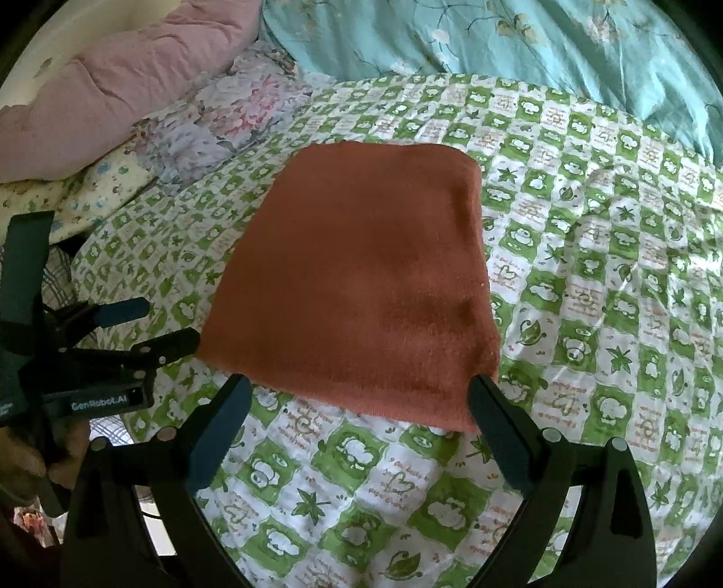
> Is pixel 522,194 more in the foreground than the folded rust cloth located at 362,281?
No.
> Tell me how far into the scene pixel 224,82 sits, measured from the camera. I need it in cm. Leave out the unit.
42.9
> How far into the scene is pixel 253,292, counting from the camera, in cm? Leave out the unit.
21.8
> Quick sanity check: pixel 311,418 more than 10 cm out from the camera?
Yes.
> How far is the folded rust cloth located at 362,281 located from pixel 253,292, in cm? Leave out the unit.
9.2
